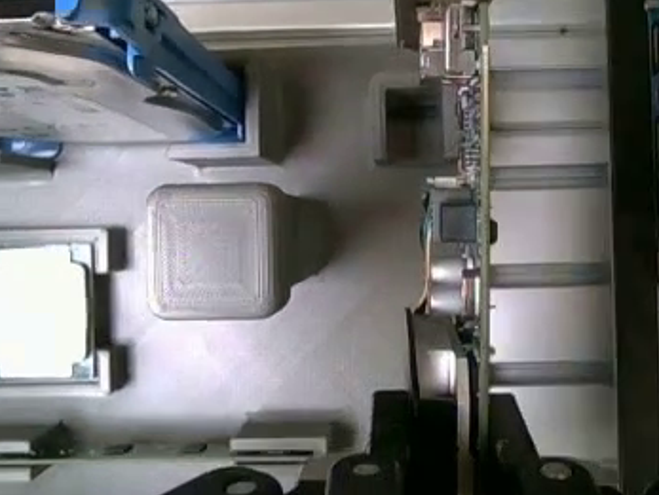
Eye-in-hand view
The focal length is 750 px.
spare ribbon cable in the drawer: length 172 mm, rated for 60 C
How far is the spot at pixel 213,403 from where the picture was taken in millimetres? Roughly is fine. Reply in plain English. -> Maybe 308 mm.
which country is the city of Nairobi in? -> Nairobi is in Kenya.
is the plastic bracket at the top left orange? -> No, it's blue.
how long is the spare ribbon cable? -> 172 mm
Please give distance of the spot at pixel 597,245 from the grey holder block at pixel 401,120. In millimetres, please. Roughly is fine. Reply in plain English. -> About 94 mm apart.
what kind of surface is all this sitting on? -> A plain grey surface.
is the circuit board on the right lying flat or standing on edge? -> Standing on edge.
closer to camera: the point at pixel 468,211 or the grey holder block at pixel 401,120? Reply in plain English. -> Closer: the point at pixel 468,211
